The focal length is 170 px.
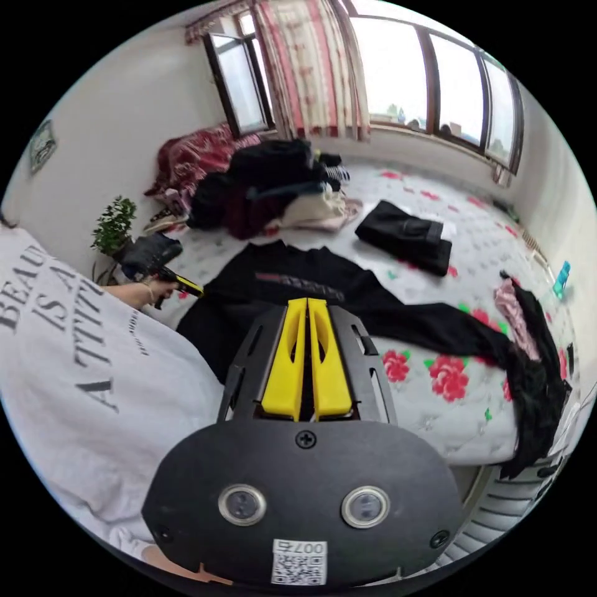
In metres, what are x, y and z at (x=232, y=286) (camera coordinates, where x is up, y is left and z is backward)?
(0.074, 0.266, -0.660)

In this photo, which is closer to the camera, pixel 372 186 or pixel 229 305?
pixel 229 305

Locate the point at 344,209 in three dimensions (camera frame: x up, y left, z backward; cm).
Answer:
(50.7, -23.4, -83.1)

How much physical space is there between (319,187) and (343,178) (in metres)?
0.396

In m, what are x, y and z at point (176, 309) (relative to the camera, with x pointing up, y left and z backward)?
(-0.020, 0.553, -0.671)

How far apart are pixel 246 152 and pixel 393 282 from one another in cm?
86.9

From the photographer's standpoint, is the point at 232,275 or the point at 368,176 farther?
the point at 368,176

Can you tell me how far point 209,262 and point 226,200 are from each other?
1.259 feet

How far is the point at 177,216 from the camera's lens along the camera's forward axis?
4.044 feet

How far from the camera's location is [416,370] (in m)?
0.420

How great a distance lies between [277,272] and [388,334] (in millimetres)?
460

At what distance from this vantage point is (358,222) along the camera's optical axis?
2.670 feet

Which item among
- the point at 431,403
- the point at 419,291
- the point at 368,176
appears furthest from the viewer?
the point at 368,176

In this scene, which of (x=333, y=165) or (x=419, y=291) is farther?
(x=333, y=165)

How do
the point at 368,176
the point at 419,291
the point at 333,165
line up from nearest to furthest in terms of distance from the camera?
the point at 419,291, the point at 333,165, the point at 368,176

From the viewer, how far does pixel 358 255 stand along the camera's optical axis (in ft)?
2.259

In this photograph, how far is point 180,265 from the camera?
0.858 m

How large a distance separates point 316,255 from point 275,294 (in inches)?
9.18

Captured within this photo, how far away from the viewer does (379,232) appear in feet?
2.140

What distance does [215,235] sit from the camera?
0.964m

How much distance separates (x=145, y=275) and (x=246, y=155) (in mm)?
926

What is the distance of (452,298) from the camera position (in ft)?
1.699

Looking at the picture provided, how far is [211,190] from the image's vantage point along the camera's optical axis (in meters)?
0.844
